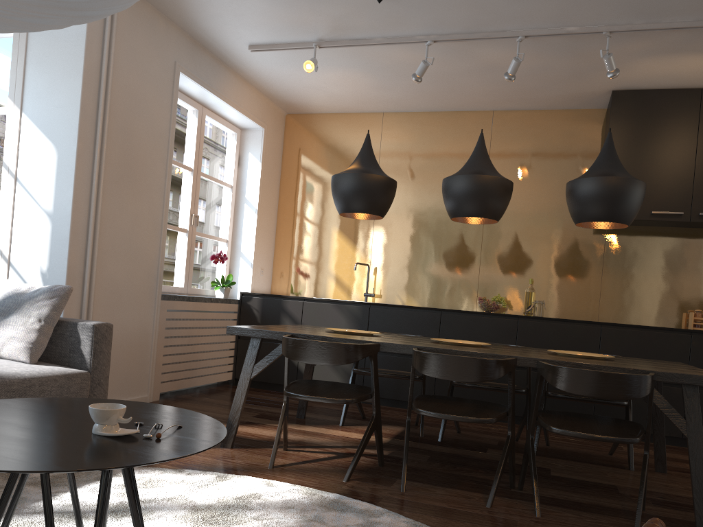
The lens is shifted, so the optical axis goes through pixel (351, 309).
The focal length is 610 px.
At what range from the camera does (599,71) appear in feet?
15.1

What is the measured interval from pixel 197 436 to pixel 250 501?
1001 mm

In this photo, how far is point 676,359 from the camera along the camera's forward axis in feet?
15.0

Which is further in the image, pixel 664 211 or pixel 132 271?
pixel 664 211

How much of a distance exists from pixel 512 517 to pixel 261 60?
158 inches

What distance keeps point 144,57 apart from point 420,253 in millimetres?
2960

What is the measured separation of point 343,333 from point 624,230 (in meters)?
3.07

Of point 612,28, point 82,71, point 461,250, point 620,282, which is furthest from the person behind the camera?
point 461,250

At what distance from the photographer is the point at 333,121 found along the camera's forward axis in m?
6.19

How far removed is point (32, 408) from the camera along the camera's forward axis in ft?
5.88

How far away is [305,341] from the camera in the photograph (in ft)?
9.69

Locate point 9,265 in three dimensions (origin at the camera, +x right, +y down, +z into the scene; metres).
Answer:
(-2.14, -0.28, 3.81)

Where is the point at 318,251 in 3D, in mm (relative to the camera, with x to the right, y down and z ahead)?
(-334, -591, 6217)

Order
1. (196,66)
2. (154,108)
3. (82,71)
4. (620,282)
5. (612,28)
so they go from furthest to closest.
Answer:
1. (620,282)
2. (196,66)
3. (154,108)
4. (612,28)
5. (82,71)

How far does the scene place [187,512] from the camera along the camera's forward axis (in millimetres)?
2317

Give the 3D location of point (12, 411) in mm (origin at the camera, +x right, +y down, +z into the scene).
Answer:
(-967, 292, 1733)

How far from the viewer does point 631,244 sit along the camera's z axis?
210 inches

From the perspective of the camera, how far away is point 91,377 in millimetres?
3144

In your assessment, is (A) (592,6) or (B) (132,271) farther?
(B) (132,271)

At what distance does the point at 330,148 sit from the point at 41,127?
3.03m

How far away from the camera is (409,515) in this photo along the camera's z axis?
254 centimetres

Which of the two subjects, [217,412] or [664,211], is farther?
[664,211]

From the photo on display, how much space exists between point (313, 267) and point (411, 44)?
2525 millimetres
